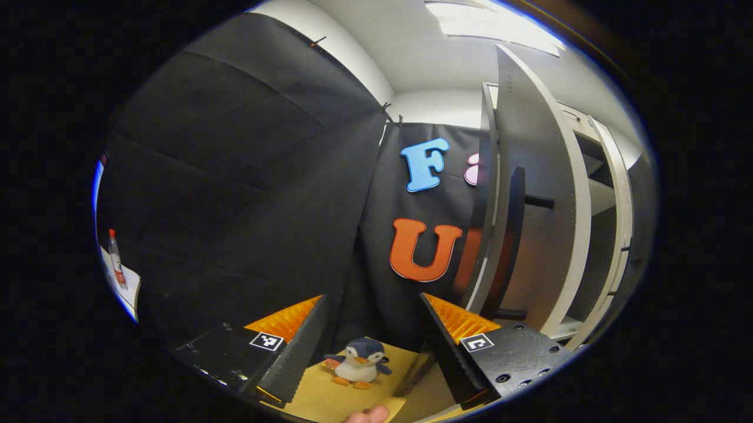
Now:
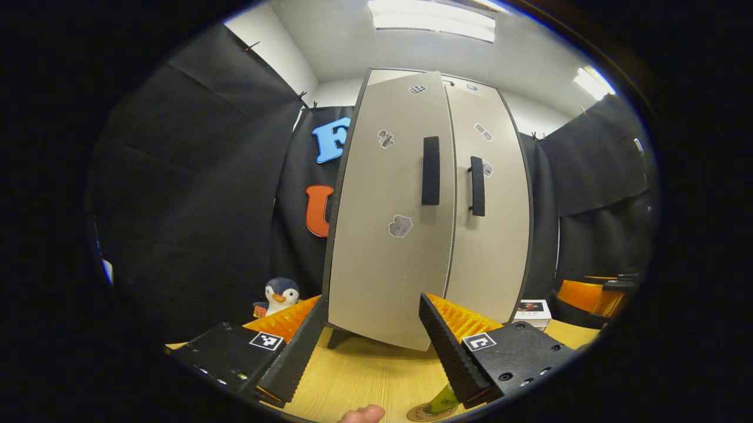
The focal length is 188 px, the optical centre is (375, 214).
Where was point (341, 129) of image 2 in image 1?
[436, 153]
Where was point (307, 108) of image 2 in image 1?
[392, 123]
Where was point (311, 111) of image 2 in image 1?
[397, 127]
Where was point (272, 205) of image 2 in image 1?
[353, 238]
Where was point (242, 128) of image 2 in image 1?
[320, 142]
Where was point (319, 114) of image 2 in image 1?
[406, 131]
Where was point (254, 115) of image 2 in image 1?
[334, 127]
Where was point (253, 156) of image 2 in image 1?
[334, 178]
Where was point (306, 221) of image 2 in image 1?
[390, 259]
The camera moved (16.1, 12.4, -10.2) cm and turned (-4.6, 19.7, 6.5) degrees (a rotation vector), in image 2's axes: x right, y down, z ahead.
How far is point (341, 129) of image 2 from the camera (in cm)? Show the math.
Match in image 1: (436, 153)
Lens distortion: too large to triangulate
Estimated depth ≈ 100.5 cm
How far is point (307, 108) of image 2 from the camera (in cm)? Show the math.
Match in image 1: (392, 123)
Lens distortion: too large to triangulate
Estimated depth ≈ 110.8 cm
